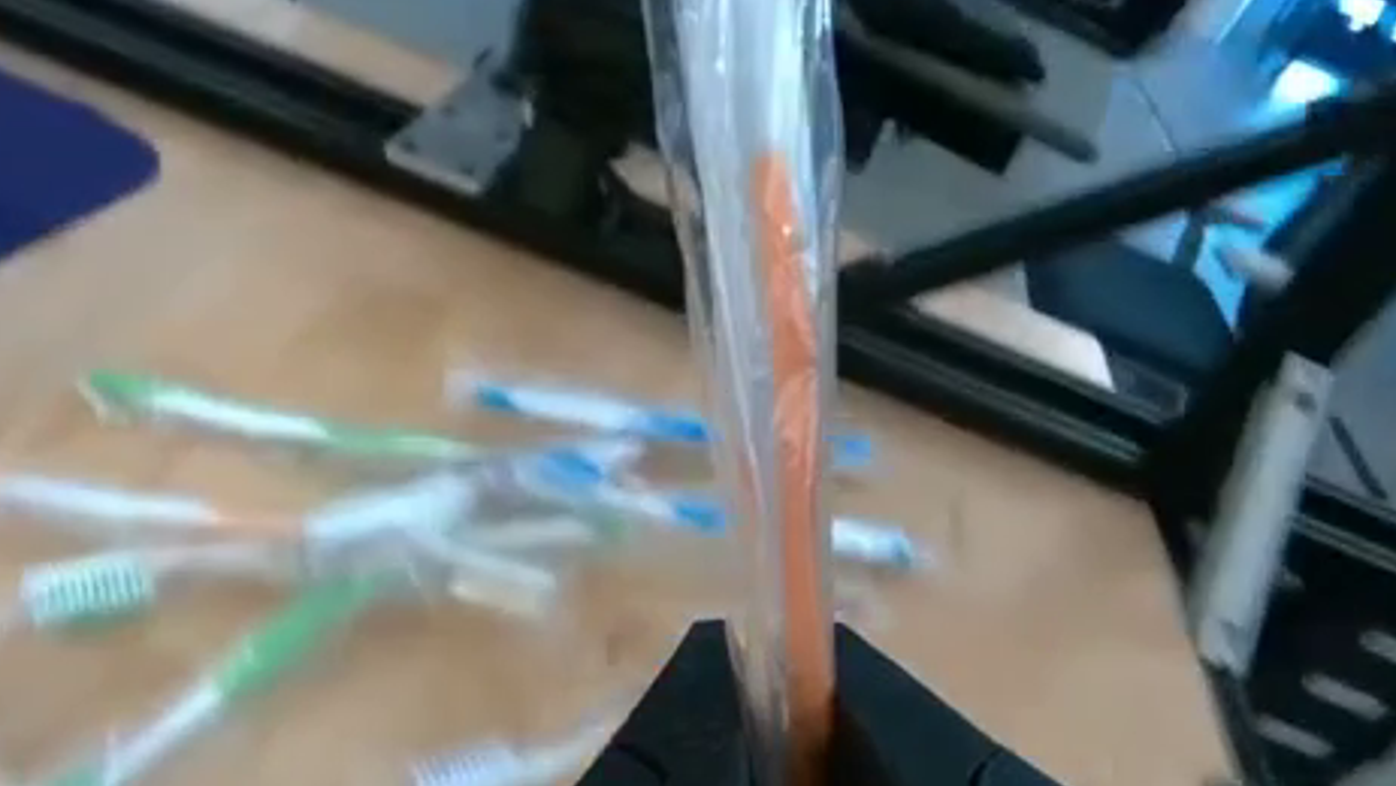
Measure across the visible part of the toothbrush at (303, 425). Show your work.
Actual span ≈ 13.7 cm
Opposite edges: (79, 388), (475, 455)
Apparent span = √((475 - 79)² + (455 - 388)²) = 402 px
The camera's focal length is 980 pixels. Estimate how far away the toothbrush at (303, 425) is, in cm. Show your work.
Distance from the camera = focal length × actual span / apparent span = 980 × 13.7 / 402 = 33.4 cm
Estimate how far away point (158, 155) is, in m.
0.446
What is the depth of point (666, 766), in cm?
7.2
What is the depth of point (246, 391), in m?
0.360
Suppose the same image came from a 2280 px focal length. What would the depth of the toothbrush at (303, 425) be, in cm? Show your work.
Distance from the camera = focal length × actual span / apparent span = 2280 × 13.7 / 402 = 77.7 cm
